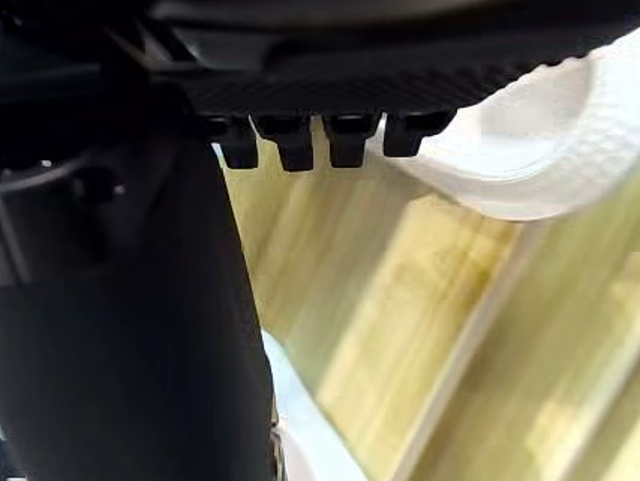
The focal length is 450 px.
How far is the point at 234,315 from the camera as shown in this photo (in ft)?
0.22

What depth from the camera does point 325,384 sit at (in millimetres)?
289

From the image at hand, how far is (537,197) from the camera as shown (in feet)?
0.60

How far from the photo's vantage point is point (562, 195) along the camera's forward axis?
174 mm

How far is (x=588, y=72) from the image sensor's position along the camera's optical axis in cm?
17.5

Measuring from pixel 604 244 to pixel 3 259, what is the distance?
240 millimetres

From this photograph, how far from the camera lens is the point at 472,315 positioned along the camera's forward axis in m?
0.22

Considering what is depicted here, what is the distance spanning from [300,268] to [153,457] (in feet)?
0.94

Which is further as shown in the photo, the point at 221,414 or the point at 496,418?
the point at 496,418

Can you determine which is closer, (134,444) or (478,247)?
(134,444)

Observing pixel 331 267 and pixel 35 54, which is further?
pixel 331 267

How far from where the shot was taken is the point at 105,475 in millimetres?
58

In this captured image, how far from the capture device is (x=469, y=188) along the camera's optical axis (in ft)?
0.68

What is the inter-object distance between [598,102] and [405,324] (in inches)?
5.49

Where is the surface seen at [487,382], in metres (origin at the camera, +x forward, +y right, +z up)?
(0.235, 0.085, -0.072)

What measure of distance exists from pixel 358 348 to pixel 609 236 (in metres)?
0.14

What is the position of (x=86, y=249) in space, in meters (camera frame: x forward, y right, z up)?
(0.047, -0.025, -0.001)

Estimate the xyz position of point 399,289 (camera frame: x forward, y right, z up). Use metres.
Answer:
(0.262, 0.045, -0.029)

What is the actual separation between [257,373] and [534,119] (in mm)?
168

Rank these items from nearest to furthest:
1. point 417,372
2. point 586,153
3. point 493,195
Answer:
point 586,153
point 493,195
point 417,372

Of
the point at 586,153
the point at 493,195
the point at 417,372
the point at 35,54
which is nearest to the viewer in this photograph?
the point at 35,54

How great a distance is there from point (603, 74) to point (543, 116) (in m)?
0.02

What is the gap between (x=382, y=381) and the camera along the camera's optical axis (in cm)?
25.4
